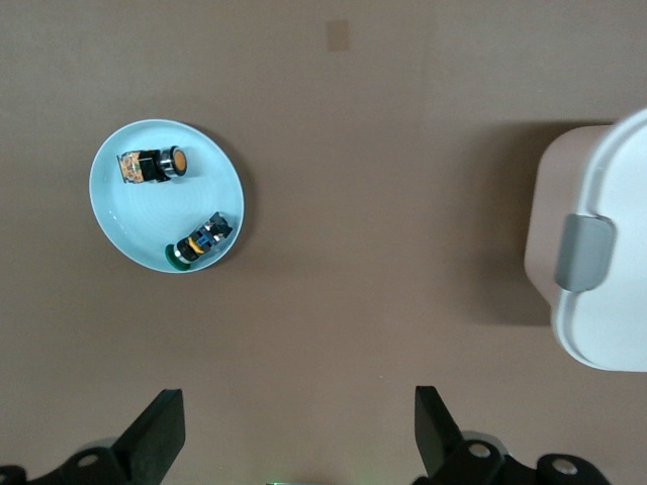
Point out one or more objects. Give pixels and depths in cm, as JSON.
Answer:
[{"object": "blue plate", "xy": [152, 217], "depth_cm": 48.7}]

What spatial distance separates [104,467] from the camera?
0.100 m

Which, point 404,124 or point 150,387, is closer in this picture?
point 404,124

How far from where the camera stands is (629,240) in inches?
12.24

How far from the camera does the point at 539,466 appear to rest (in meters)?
0.098

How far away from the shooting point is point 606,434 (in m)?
0.561

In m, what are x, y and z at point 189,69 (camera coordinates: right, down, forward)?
(-0.152, -0.198, 0.432)

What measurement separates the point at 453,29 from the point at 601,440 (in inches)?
23.39

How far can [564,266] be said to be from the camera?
12.87 inches

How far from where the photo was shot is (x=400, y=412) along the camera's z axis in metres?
0.565

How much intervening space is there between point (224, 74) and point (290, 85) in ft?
0.243

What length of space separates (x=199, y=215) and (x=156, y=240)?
69 mm

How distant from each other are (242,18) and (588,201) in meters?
0.378

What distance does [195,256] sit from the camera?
46.9 cm

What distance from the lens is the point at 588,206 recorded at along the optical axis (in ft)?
1.009

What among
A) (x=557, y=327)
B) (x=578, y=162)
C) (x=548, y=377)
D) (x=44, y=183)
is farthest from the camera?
(x=548, y=377)

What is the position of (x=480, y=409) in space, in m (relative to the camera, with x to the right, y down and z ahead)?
(0.220, 0.233, 0.557)

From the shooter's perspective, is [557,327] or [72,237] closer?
[557,327]
